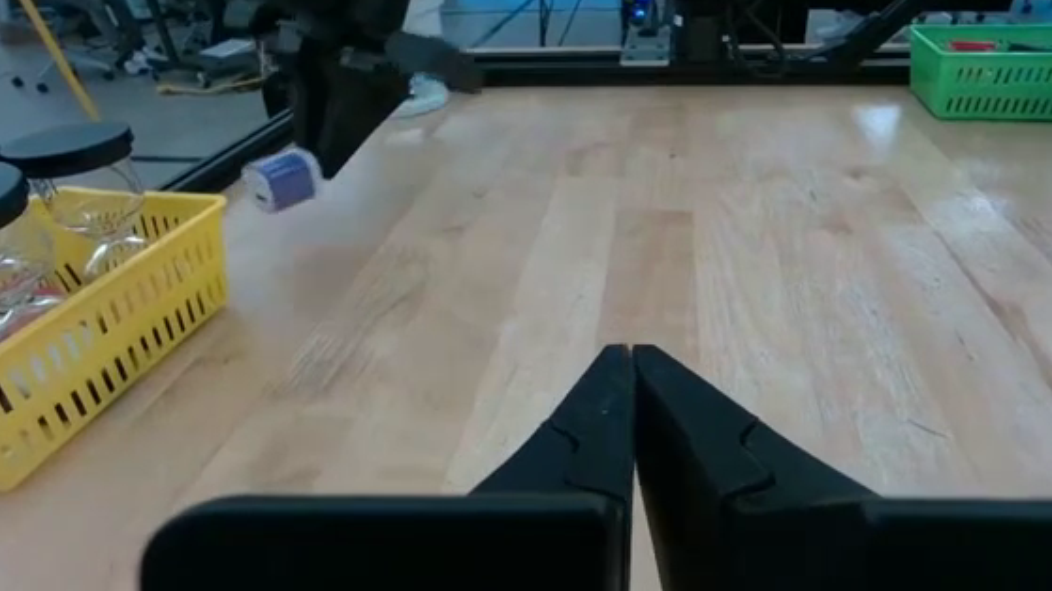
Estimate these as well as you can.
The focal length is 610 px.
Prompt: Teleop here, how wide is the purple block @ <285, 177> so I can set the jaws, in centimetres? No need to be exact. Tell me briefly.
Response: The real-world width of the purple block @ <285, 177> is close to 5 centimetres.

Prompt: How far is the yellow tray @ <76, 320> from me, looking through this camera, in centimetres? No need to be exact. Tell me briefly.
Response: The z-distance from the camera to the yellow tray @ <76, 320> is 24 centimetres.

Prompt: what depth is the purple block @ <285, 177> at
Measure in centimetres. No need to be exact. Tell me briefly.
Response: The camera is separated from the purple block @ <285, 177> by 37 centimetres.

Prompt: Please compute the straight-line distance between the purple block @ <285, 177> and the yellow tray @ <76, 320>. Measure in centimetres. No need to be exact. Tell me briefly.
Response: distance from the purple block @ <285, 177> to the yellow tray @ <76, 320> is roughly 15 centimetres

